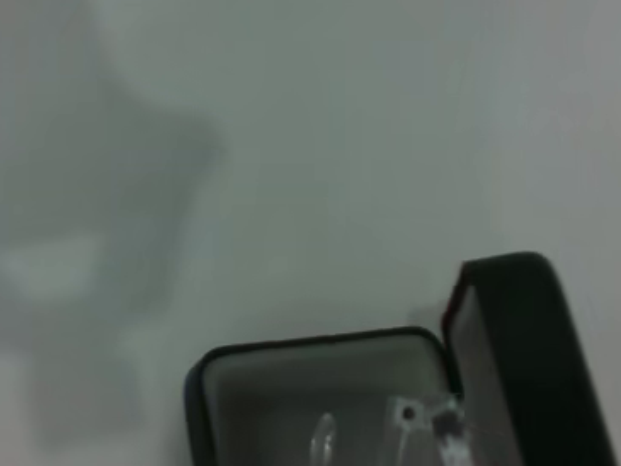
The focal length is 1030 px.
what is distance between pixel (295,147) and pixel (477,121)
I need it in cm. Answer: Around 6.1 cm, point to point.
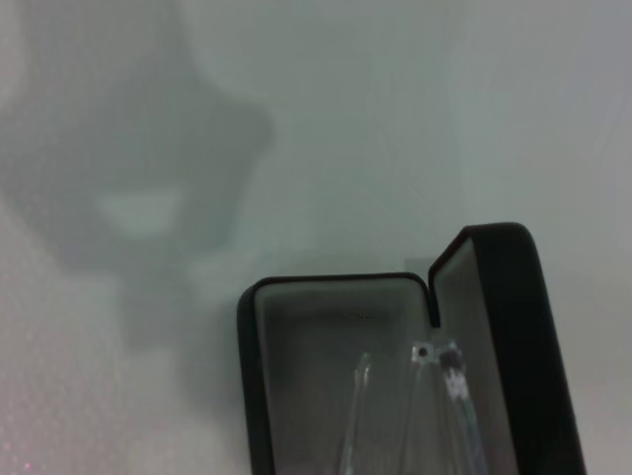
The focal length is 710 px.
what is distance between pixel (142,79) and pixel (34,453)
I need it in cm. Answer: Around 11.7 cm, point to point.
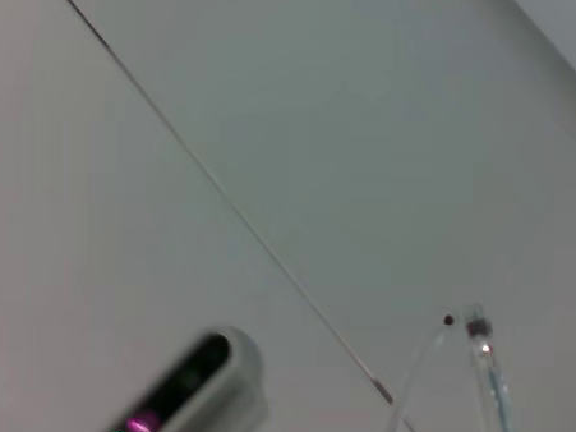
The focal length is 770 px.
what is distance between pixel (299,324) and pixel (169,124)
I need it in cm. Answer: Around 22.9 cm, point to point.
